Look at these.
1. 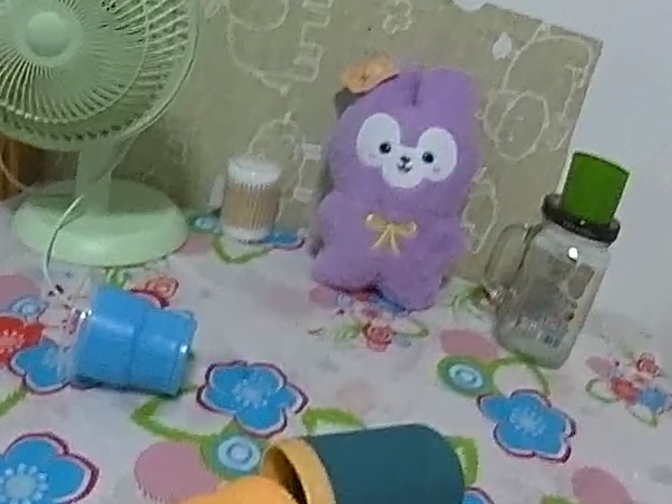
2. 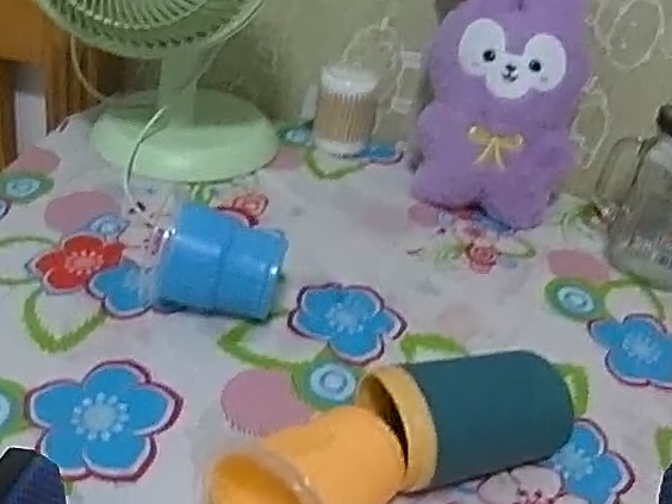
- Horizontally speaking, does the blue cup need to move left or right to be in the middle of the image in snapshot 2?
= right
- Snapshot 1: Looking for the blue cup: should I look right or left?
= left
